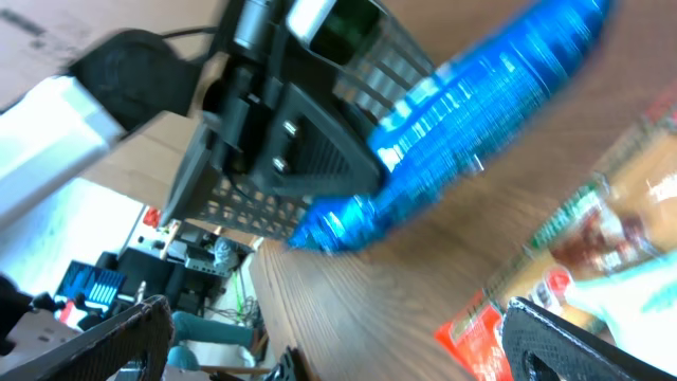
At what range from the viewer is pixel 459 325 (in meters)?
0.305

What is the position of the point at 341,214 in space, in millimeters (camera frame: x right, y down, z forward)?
(3, 12, 168)

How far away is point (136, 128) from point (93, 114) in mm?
25

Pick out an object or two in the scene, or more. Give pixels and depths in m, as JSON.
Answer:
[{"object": "pack", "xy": [477, 126], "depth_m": 0.140}]

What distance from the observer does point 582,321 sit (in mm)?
230

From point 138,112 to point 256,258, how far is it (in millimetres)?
706

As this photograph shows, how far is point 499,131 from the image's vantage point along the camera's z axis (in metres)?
0.139

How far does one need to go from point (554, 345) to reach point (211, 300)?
161.16 inches

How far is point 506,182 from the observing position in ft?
1.212

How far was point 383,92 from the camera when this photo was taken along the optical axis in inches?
18.79

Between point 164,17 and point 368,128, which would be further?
point 164,17

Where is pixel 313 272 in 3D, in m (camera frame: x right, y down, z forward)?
(-0.039, 0.151, 0.619)

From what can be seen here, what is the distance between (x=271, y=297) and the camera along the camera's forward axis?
2.368 feet

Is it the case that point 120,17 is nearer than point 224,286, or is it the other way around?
point 120,17

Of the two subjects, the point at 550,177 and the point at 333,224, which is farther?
the point at 550,177

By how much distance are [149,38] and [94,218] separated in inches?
184.24

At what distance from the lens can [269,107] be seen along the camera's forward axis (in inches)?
7.74

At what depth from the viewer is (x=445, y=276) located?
0.381 meters
